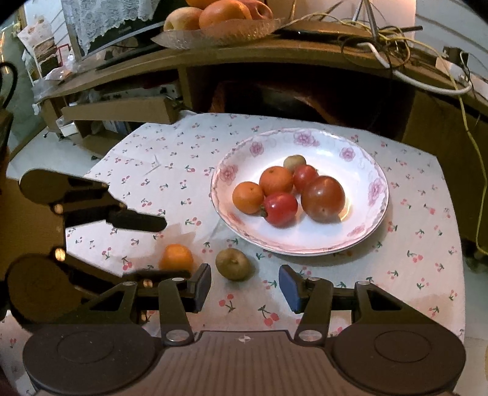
**Question:** What distance separates the white floral plate at x=336, y=157 from the camera (inches)? Answer in JSON.
**Answer:** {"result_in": 10.1}

**Question:** How much jaw opening does the tomato at x=280, y=206 require (inches)? Answer in JSON.
**Answer:** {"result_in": 1.2}

**Question:** Judging from the image, how far is the tomato at x=280, y=206 from the white floral plate at x=336, y=157 (inches)? Answer in JSON.
**Answer:** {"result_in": 4.6}

**Question:** What's the range from the camera to the tomato at x=280, y=206 (inches)? Answer in JSON.
**Answer:** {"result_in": 7.9}

